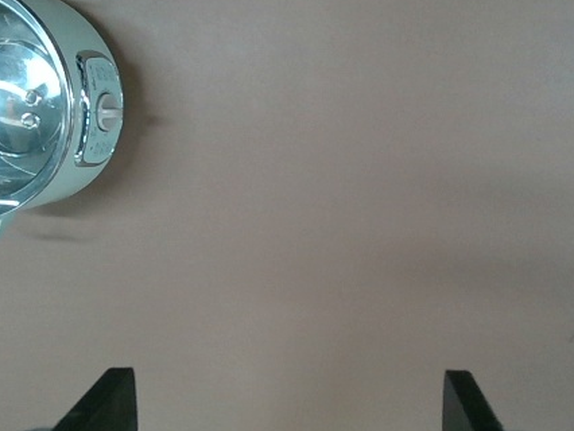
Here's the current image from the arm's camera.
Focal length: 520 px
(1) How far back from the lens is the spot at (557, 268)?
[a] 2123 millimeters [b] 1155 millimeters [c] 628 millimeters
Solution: c
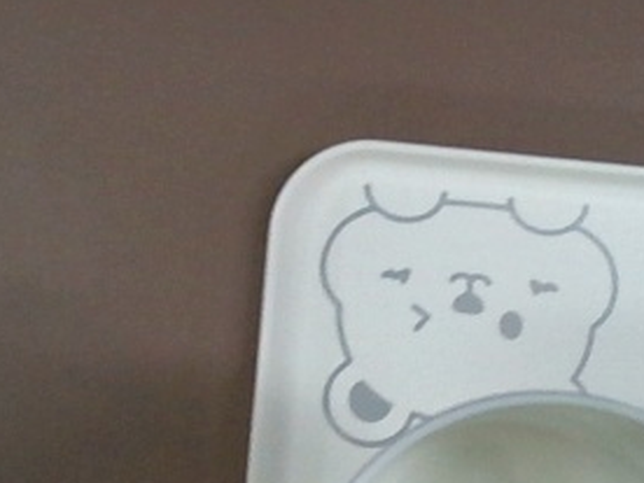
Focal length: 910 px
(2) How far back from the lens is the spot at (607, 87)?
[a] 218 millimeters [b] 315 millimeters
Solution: b
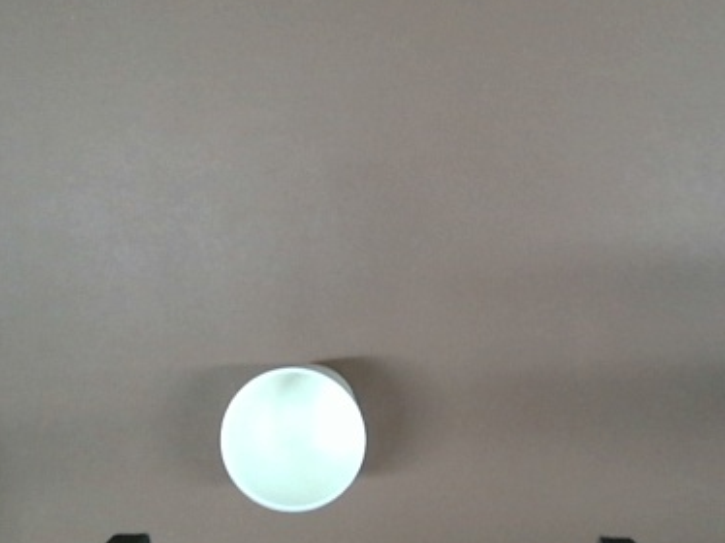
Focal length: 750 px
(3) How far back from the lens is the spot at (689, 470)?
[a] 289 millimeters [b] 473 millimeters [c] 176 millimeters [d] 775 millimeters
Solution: b
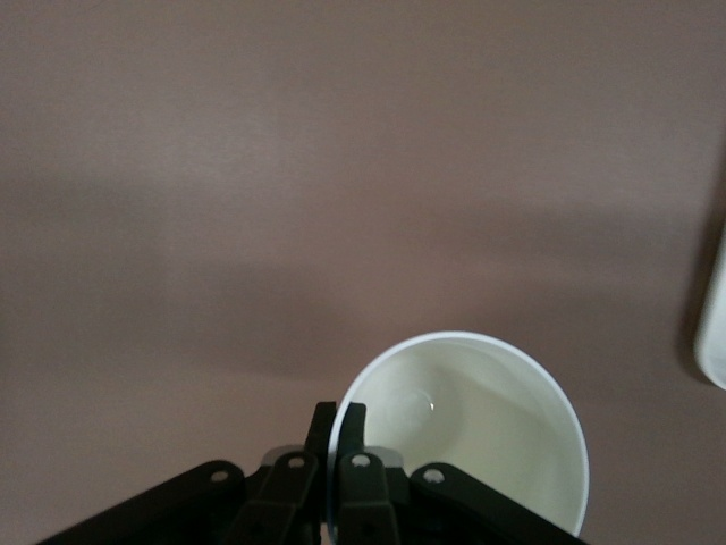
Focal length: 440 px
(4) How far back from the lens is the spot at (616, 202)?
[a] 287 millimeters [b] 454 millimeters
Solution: a
